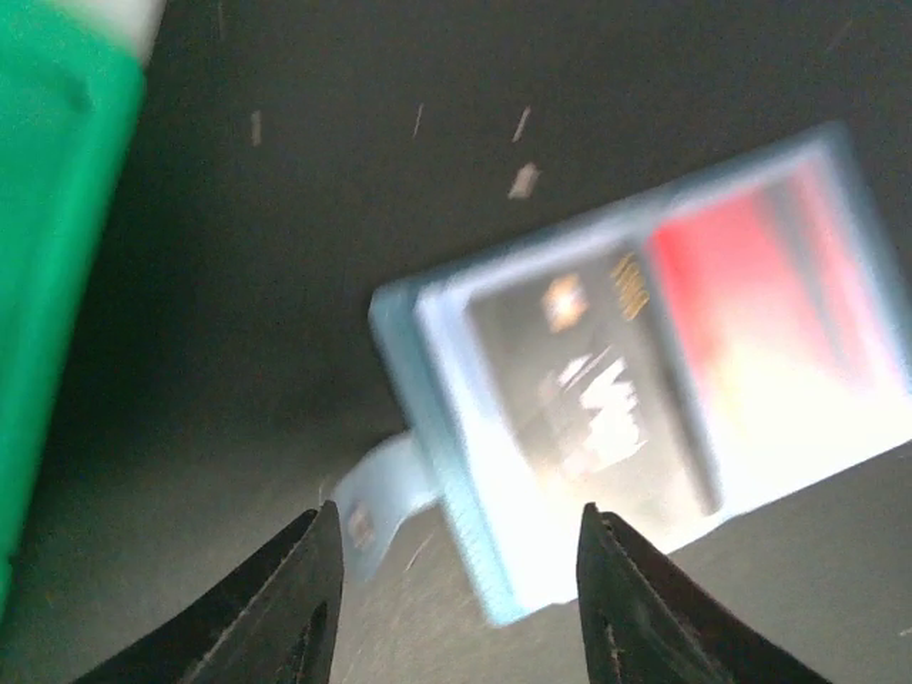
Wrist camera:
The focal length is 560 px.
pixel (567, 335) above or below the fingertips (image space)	above
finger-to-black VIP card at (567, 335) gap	3.2 in
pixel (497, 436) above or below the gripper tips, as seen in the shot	above
